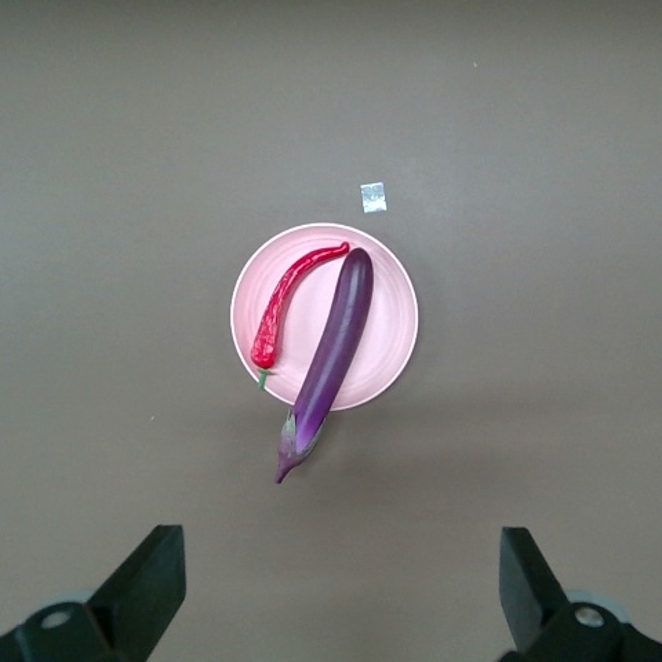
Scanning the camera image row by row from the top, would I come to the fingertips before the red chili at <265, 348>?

No.

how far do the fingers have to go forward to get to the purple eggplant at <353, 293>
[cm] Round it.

About 39 cm.

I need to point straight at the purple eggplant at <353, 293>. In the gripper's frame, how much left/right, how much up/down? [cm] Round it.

You'd move 2 cm to the left and 7 cm up.

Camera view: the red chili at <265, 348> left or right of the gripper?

Left.

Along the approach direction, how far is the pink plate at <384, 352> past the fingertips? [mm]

It's 413 mm.

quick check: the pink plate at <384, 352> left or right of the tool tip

Pretty sure it's right.

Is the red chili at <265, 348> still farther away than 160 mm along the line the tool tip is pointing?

yes

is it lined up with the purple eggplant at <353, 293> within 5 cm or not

no

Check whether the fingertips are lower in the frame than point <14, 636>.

No.

